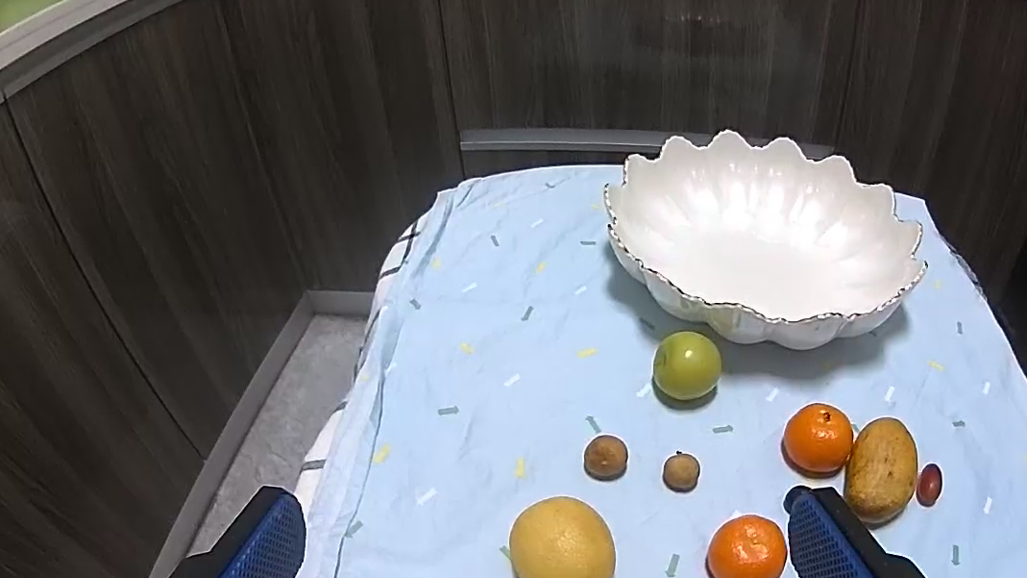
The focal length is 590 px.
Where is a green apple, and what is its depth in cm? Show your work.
Position in the image: (690, 365)
Opposite edges: (687, 331), (687, 407)
Size in the image = 407 - 331 = 76 px
Physical size ≈ 5.2 cm
Distance = focal length · physical size / size in the image = 590 · 5.2 / 76 = 40.4 cm
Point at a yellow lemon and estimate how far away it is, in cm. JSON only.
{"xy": [560, 549], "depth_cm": 28.1}
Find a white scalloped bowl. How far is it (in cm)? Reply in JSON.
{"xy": [764, 236], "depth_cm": 54.4}
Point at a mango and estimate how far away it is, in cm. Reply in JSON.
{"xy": [878, 469], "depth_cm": 31.8}
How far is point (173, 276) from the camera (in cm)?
75.8
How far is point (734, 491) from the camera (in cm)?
35.2
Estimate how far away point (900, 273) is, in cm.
43.1
